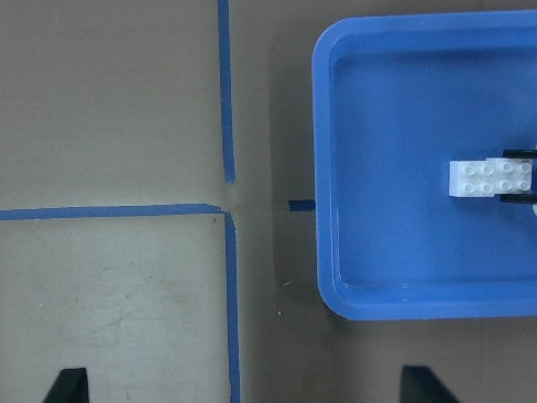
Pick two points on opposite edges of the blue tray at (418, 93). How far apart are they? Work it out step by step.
Physical size ≈ 26.3 cm
Opposite edges: (434, 15), (440, 317)
Size in pixels = √((440 - 434)² + (317 - 15)²) = 302 px
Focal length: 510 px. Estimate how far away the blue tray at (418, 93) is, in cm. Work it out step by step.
Distance = focal length × physical size / size in pixels = 510 × 26.3 / 302 = 44.4 cm
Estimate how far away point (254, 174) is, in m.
0.482
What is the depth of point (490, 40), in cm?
45.7
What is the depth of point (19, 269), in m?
0.496
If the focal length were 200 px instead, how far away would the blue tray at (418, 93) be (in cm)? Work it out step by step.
Distance = focal length × physical size / size in pixels = 200 × 26.3 / 302 = 17.4 cm
